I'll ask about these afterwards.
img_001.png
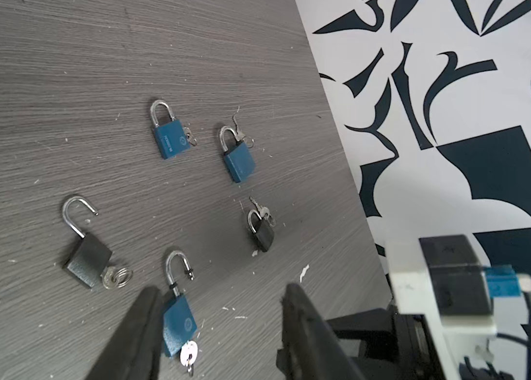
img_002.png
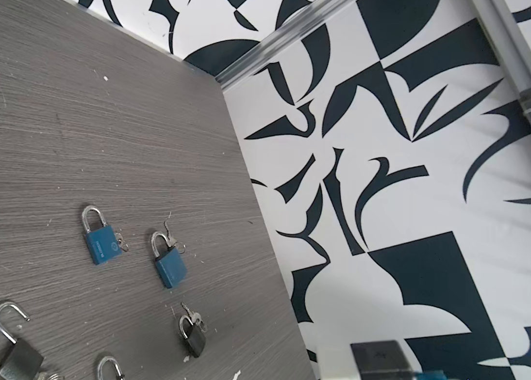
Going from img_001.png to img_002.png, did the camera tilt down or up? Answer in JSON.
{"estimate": "up"}
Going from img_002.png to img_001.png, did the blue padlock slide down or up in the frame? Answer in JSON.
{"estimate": "up"}
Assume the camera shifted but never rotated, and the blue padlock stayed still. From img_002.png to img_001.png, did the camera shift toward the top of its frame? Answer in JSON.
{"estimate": "no"}
